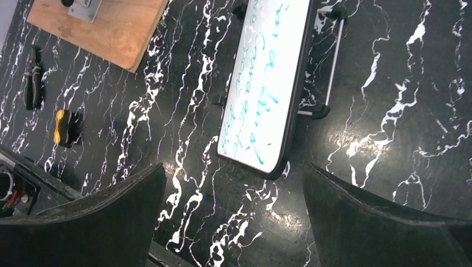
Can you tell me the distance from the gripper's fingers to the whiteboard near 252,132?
Approx. 81 millimeters
